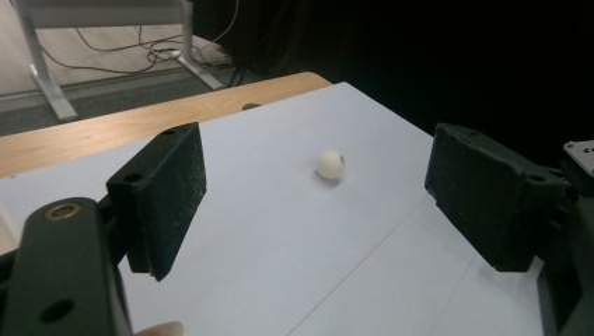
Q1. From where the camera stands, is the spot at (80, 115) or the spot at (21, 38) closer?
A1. The spot at (80, 115).

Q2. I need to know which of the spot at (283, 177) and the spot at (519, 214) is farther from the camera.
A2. The spot at (283, 177).

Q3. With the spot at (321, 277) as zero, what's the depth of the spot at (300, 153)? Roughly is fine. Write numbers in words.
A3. One hundred forty-nine millimetres.

